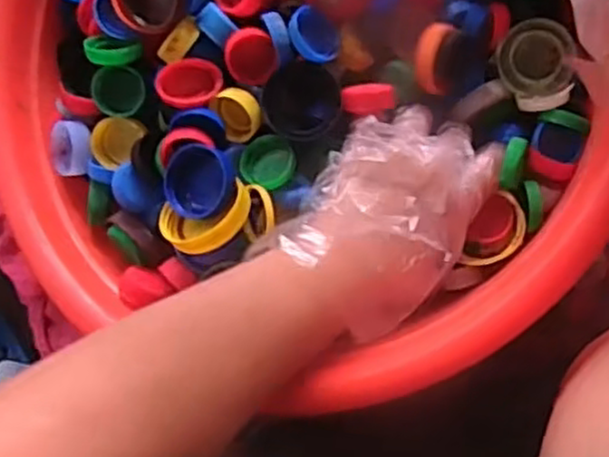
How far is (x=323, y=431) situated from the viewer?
59.4cm

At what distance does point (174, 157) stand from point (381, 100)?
0.390 feet

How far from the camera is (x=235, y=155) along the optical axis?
0.42 metres

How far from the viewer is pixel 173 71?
1.347 ft

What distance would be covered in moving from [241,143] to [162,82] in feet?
0.18

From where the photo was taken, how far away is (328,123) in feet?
1.34

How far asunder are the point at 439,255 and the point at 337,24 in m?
0.14

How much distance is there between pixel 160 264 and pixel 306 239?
11.4 cm

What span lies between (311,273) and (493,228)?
0.14 m

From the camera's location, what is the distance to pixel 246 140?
42.3 centimetres

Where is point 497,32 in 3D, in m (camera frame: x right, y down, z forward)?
(0.115, -0.117, 0.420)

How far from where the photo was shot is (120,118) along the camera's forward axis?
17.27 inches

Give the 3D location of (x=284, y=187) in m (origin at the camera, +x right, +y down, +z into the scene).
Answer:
(-0.010, -0.023, 0.411)

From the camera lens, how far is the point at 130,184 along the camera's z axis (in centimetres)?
42.6

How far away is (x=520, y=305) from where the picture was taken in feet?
1.07

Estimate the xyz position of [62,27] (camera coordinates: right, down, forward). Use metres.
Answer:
(-0.147, -0.124, 0.474)

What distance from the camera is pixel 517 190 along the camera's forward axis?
0.41 metres
